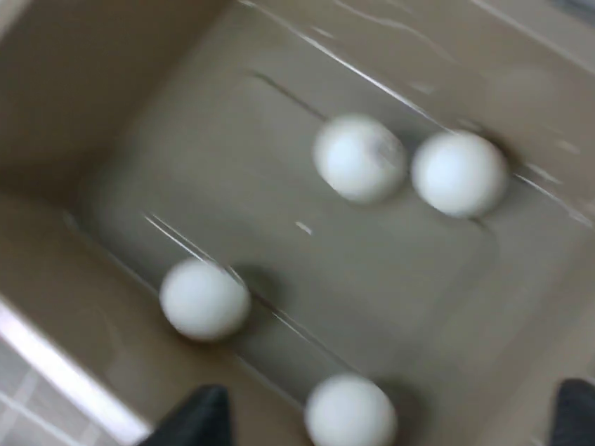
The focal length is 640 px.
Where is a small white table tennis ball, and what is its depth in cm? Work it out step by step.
Pixel: (459, 166)
Endpoints: (417, 150), (501, 196)
Apparent span = sqrt((501 - 417)**2 + (196 - 150)**2) = 96 px
Physical span ~ 4.7 cm
Distance = focal length * physical span / apparent span = 640 * 4.7 / 96 = 31.3 cm
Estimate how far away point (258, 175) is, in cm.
35.2
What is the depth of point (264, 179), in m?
0.351
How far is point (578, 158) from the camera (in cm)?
28.7
